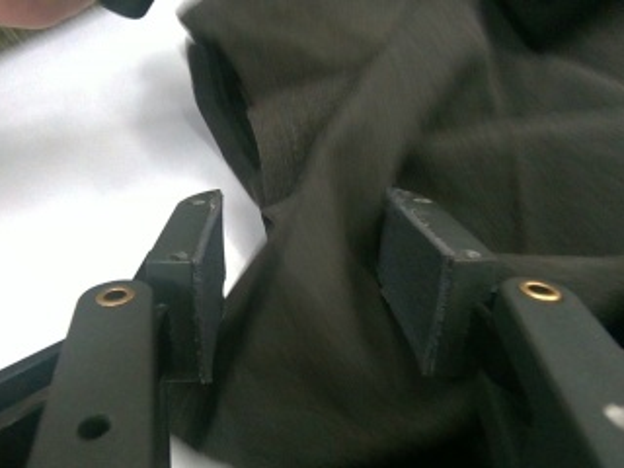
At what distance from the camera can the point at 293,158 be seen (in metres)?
0.142

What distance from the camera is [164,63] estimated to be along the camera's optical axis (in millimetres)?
215

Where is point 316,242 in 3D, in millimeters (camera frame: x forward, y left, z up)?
(109, -1, -2)

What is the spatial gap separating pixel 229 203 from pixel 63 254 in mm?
70

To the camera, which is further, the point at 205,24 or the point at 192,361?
the point at 205,24

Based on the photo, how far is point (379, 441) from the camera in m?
0.096

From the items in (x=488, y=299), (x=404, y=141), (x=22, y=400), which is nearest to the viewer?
(x=22, y=400)

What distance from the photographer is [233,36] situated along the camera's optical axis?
6.81 inches

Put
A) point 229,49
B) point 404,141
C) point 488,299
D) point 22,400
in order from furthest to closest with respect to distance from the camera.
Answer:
point 229,49 → point 404,141 → point 488,299 → point 22,400

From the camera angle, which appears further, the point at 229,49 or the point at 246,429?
the point at 229,49

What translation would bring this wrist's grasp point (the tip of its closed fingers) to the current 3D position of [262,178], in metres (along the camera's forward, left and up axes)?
(0.032, 0.015, 0.028)

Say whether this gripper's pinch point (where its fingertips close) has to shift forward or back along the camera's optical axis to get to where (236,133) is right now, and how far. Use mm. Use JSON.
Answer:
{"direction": "forward", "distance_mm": 54}

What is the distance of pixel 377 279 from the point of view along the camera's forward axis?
113mm

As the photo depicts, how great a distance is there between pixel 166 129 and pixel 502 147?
0.139 metres

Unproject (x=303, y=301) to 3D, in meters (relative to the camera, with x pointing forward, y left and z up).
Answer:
(0.103, 0.002, -0.016)

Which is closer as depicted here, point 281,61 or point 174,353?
point 174,353

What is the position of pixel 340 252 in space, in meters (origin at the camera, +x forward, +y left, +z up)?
(0.109, -0.007, -0.005)

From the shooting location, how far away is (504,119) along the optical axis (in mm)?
154

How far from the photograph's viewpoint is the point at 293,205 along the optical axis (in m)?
0.120

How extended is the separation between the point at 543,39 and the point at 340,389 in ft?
0.543

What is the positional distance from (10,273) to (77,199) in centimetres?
4.0

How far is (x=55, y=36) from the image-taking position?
0.767 ft

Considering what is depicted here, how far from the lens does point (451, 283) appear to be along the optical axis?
81 mm

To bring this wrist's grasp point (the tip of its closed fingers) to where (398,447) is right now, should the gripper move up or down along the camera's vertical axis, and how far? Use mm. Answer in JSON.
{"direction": "down", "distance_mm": 39}

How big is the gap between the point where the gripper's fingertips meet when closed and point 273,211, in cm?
2.6

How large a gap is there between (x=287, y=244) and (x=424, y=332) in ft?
0.132
